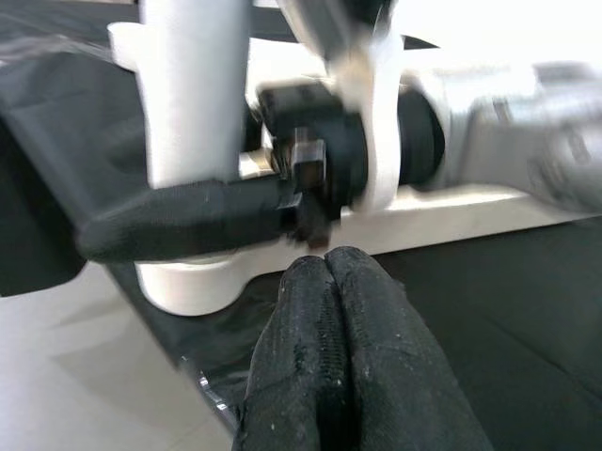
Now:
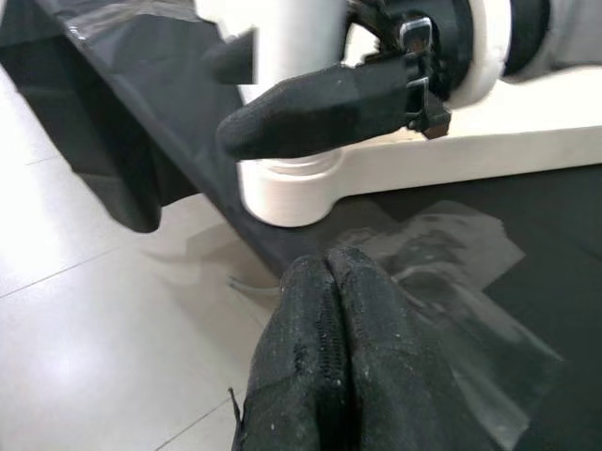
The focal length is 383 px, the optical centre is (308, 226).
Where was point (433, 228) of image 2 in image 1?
hidden
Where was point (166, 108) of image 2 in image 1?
[70, 152]
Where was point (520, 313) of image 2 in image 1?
hidden
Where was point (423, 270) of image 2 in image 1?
hidden
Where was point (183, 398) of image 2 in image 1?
out of view
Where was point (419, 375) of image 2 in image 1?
on the gripper
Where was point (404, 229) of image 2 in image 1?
hidden
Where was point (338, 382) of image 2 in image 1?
on the gripper
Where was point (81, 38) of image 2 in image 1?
out of view
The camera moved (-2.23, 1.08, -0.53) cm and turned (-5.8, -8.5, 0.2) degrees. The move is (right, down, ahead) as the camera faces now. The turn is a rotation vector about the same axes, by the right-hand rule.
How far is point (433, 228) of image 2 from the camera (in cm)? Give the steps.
Match in image 1: hidden, so can't triangulate
Depth by eye ≈ 23.4 cm
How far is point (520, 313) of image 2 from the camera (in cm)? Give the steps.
Match in image 1: hidden, so can't triangulate
Depth by eye ≈ 19.6 cm
